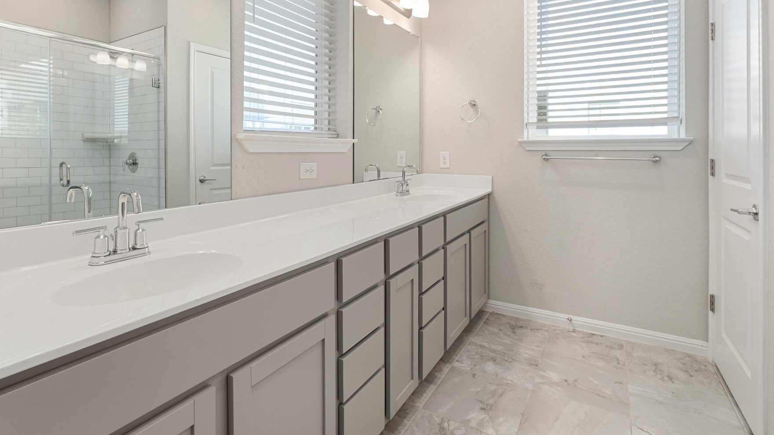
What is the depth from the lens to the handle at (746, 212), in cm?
155.9
